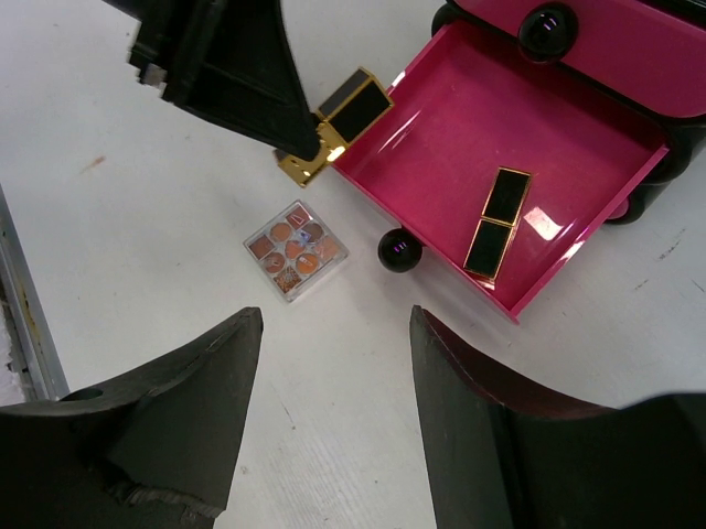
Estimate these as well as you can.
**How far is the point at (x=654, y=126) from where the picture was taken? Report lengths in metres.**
0.25m

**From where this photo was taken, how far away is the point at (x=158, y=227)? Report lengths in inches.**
16in

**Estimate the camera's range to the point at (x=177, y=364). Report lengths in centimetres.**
9cm

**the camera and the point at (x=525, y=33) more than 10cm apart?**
yes

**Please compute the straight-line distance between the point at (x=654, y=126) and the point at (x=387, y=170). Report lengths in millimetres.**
170mm

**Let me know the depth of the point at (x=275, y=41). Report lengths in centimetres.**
20cm

